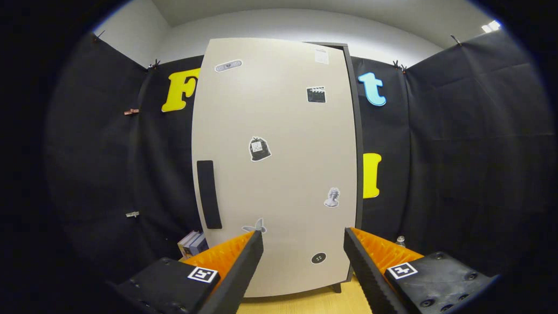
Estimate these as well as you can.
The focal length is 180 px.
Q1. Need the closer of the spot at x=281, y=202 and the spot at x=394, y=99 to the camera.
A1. the spot at x=281, y=202

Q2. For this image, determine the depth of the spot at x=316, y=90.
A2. roughly 13.8 in

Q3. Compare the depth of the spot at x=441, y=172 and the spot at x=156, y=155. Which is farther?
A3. the spot at x=156, y=155

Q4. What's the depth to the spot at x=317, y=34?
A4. roughly 38.1 in

